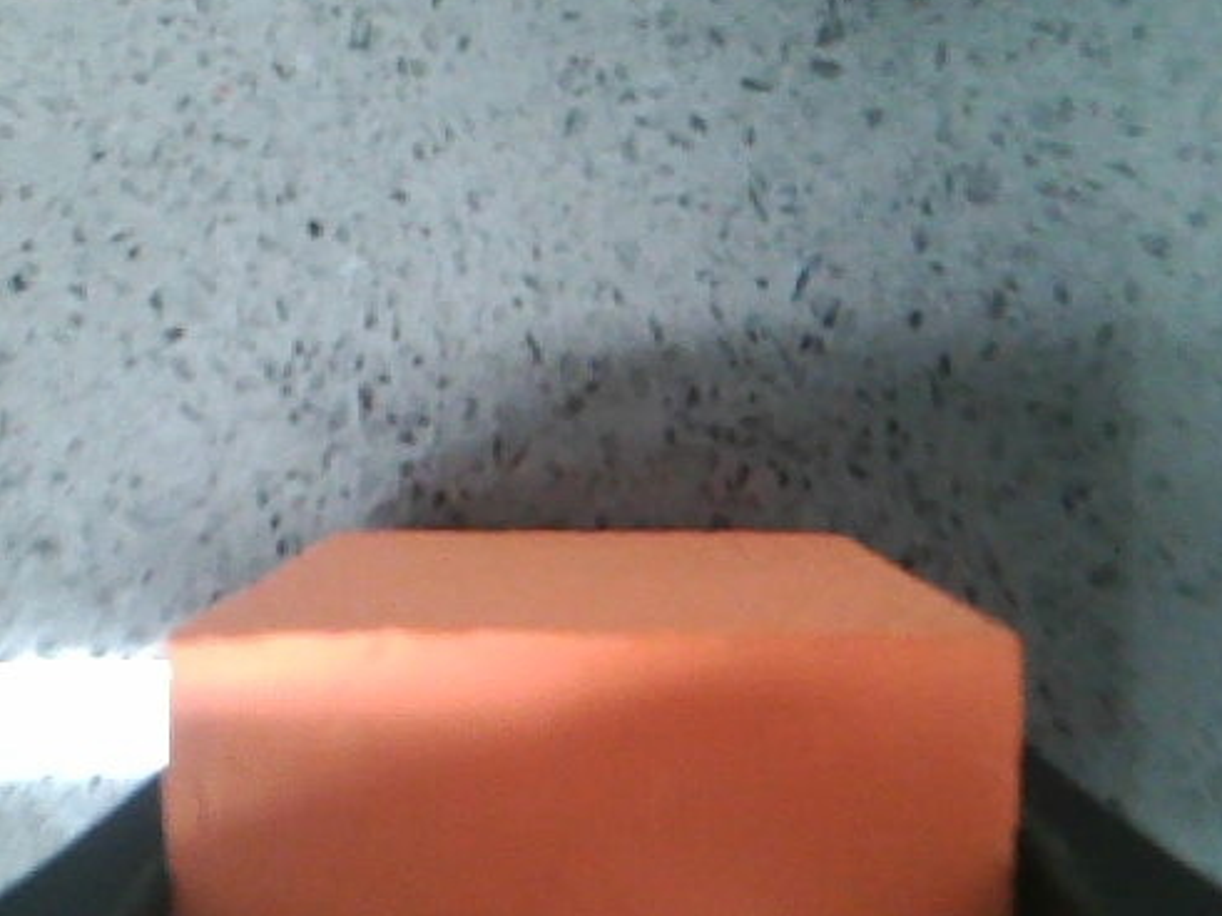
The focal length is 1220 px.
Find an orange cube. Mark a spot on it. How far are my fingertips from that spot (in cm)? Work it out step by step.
Where the fingertips would meet: pixel (617, 768), depth ~ 11.7 cm
Orange cube: pixel (596, 835), depth ~ 8.2 cm
Forward = object depth - fingertip depth = 8.2 - 11.7 = -3.5 cm
Right of the fingertips ~ -0.2 cm
Down from the fingertips ~ -0.5 cm
Total distance = sqrt(forward**2 + right**2 + down**2) = sqrt((-3.5)**2 + (-0.2)**2 + (-0.5)**2) = 3.5 cm
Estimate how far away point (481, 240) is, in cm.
14.6
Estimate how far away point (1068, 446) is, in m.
0.149
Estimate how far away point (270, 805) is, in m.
0.082
